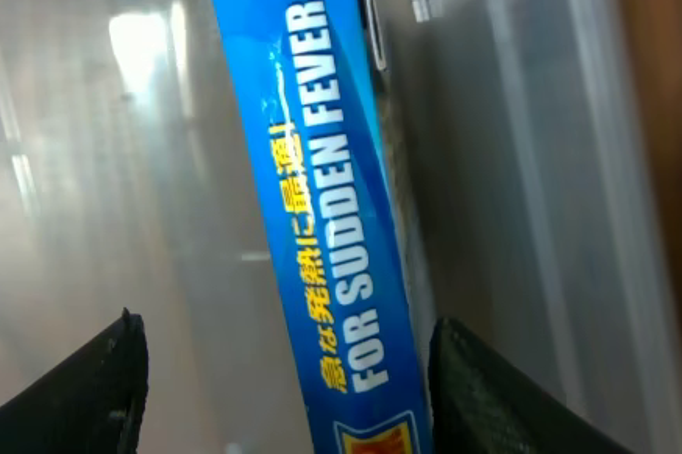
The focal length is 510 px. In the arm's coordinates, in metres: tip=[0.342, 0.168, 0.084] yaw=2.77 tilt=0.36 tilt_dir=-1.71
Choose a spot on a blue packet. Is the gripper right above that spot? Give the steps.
Blue packet: at (317, 111)
Spot straight below the gripper: (311, 244)
Error right in the image ≈ 0.006 m
Error up in the image ≈ 0.045 m
Image right, in the arm's axes = (cos(yaw), sin(yaw)) = (cos(2.77), sin(2.77)) = (-0.932, 0.363)
Image up, in the arm's axes = (-sin(yaw), cos(yaw)) = (-0.363, -0.932)
Move = error right · image right + error up · image up = 0.006 · (-0.932, 0.363) + 0.045 · (-0.363, -0.932) = (-0.022, -0.040) m
New position = tip + move = (0.342, 0.168) + (-0.022, -0.040) = (0.320, 0.128) m
Distance to move = √((-0.022)² + (-0.040)²) = 0.046 m
Lined up (within 0.02 m)? 0.046 ≥ 0.02, so no
